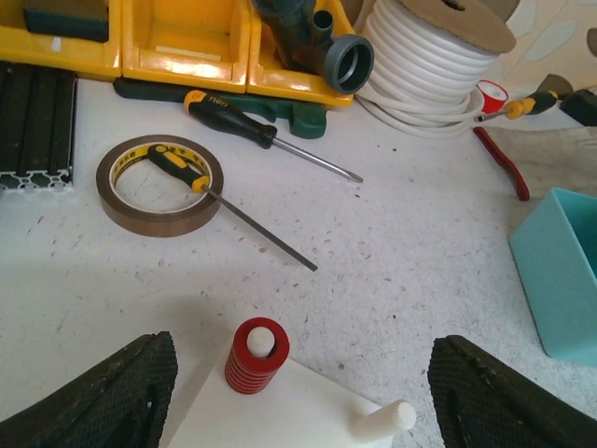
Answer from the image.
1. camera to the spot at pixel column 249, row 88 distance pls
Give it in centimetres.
37.7 cm
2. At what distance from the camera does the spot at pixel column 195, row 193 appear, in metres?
0.321 m
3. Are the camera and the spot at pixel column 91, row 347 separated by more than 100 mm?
yes
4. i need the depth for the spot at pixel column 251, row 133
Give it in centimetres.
36.6 cm
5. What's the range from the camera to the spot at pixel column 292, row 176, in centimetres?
36.4 cm
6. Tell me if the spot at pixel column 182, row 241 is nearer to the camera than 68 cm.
yes
